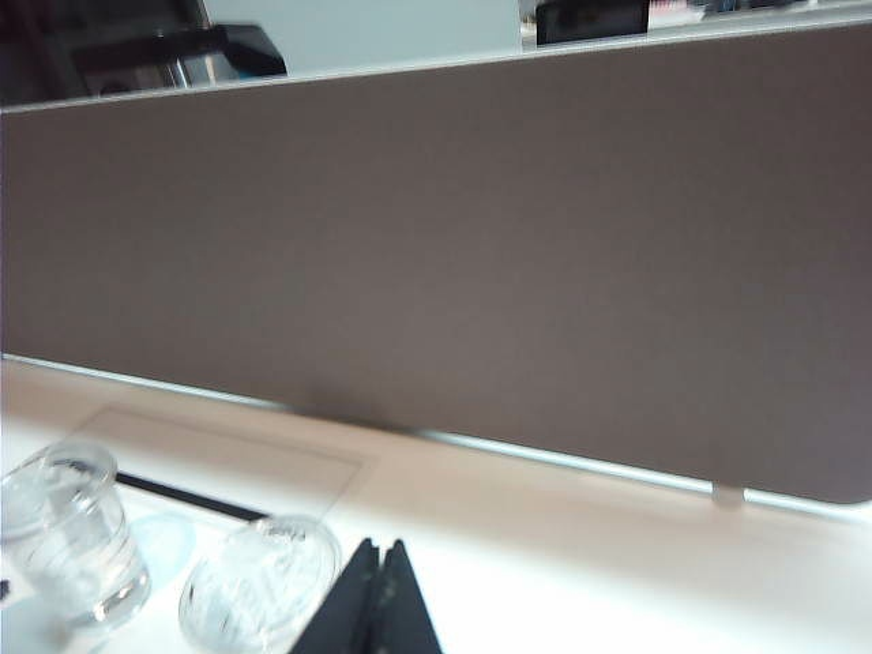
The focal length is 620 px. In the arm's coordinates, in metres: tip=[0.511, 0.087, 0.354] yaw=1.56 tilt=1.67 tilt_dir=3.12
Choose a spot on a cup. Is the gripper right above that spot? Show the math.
Cup: at (68, 541)
Where the gripper would land: below the picture
Error right in the picture ≈ -0.291 m
Error up in the picture ≈ 0.252 m
Picture right, in the arm's axes = (cos(yaw), sin(yaw)) = (cos(1.56), sin(1.56)) = (0.011, 1.000)
Picture up, in the arm's axes = (-sin(yaw), cos(yaw)) = (-1.000, 0.011)
Move = error right * picture right + error up * picture up = -0.291 * (0.011, 1.000) + 0.252 * (-1.000, 0.011) = (-0.255, -0.288) m
Goal = tip + move = (0.511, 0.087) + (-0.255, -0.288) = (0.256, -0.201) m
Length of the move = sqrt((-0.255)^2 + (-0.288)^2) = 0.385 m
Lined up (within 0.02 m)? 0.385 >= 0.02, so no
